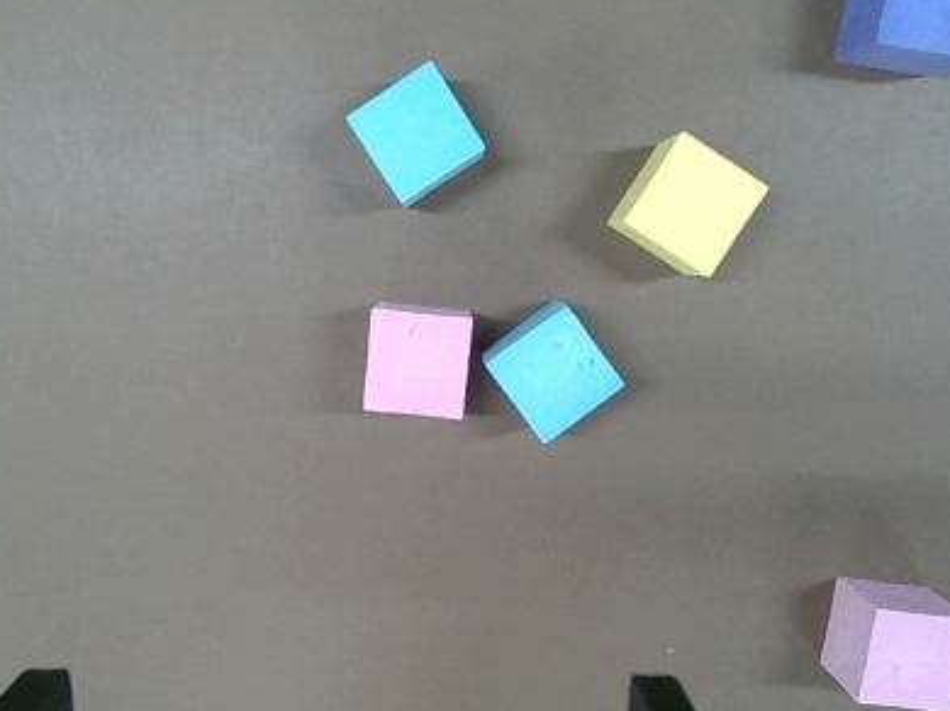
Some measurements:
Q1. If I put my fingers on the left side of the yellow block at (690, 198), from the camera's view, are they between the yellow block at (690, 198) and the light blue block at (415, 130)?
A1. yes

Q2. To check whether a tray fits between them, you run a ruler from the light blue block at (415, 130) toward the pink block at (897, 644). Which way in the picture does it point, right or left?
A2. right

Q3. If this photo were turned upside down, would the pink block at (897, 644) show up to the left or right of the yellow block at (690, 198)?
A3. left

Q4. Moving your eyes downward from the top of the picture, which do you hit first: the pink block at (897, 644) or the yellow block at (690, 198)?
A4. the yellow block

